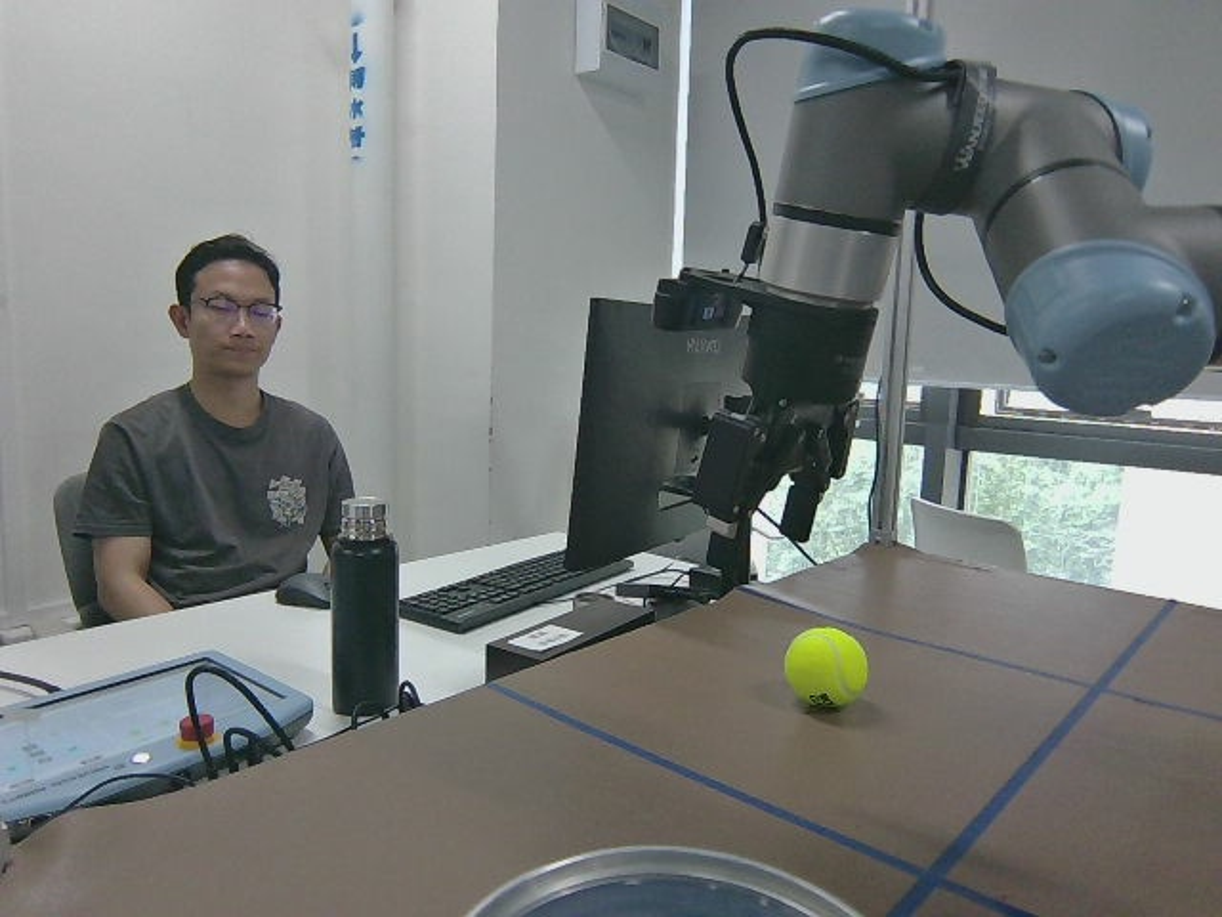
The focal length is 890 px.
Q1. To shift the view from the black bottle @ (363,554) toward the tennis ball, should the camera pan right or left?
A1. right

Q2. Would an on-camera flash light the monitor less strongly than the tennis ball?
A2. yes

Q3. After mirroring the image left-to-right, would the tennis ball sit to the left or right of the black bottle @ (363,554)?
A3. left

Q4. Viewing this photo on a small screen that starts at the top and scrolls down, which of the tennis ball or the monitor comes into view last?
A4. the tennis ball

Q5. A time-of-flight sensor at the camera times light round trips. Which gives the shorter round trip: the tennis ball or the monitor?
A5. the tennis ball

